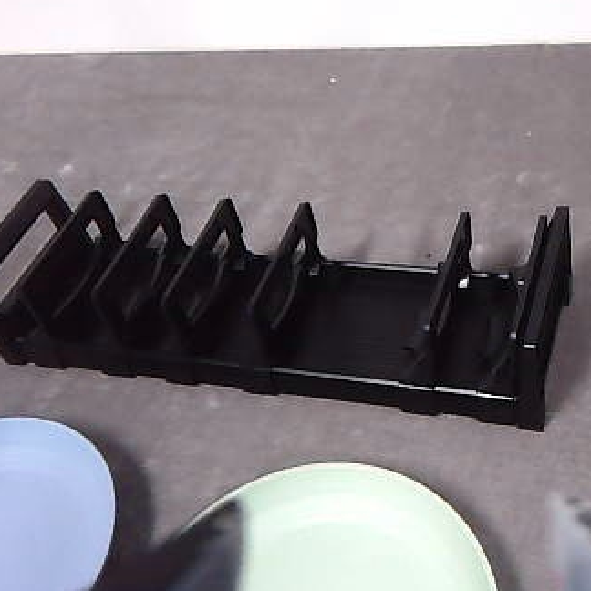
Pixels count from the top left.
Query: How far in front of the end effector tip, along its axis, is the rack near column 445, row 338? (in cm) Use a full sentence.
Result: Depth-wise, along the approach, the rack near column 445, row 338 lies in front of the fingers by 39.8 cm.
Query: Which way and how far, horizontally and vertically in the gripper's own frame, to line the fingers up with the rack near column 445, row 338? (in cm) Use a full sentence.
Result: In the gripper's frame, pointing the fingers straight at the rack near column 445, row 338 calls for a shift of 2.2 cm right and 11.0 cm down.
